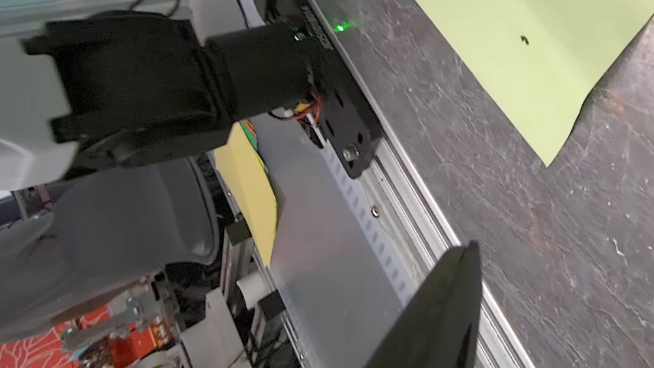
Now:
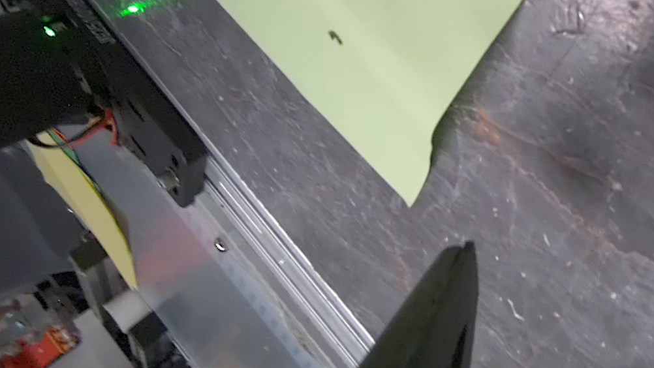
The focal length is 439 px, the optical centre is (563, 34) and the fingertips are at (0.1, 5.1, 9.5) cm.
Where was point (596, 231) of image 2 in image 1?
out of view
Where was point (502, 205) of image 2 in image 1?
[618, 160]
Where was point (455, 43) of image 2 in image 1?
[605, 44]
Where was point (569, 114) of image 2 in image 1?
out of view
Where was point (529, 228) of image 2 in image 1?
[636, 176]
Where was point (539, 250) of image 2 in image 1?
[642, 194]
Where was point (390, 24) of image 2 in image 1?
[562, 33]
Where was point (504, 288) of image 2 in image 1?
[612, 228]
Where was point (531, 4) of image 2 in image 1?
out of view
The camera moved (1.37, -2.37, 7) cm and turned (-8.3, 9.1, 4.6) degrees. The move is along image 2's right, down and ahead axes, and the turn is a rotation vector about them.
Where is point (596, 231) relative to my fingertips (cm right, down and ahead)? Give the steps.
In image 1: out of view, so can't triangulate
Depth by eye ≈ 11.1 cm
Right of the camera ≈ 0.9 cm
Down from the camera ≈ 4.7 cm
From the fingertips = (right, down, depth) - fingertips = (0.9, 4.7, 11.1) - (0.1, 5.1, 9.5) = (0.8, -0.4, 1.6) cm
Is that point where the fingertips would close? no
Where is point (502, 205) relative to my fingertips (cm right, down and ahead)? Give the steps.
In image 1: (618, 160)
Lens distortion: small
With the camera's turn undone = (618, 160) rotated by (8.3, -9.1, -4.6) degrees = (554, 91)
Disparity in y = 91 - 205 = -114 px
Pixels from centre = 91 - 34 = 57 px
Depth = (focal length · move down - pixels from centre · move ahead) / disparity = (439 · (-2.37) - 57 · 7) / (-114) = (-1040.43 - 399) / (-114) = -1439.43 / (-114) = 12.6 cm
Right of the camera ≈ -1.7 cm
Down from the camera ≈ 4.6 cm
From the fingertips = (right, down, depth) - fingertips = (-1.7, 4.6, 12.6) - (0.1, 5.1, 9.5) = (-1.8, -0.5, 3.1) cm
Is that point where the fingertips would close? no
